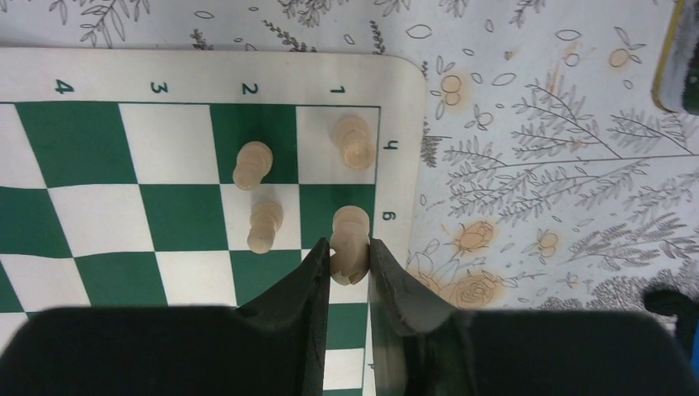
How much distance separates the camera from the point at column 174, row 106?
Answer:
15.0 centimetres
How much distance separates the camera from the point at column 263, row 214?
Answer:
16.8 centimetres
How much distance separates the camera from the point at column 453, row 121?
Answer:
16.6 centimetres
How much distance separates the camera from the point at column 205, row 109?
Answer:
15.2 centimetres
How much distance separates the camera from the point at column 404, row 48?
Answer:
15.0 centimetres
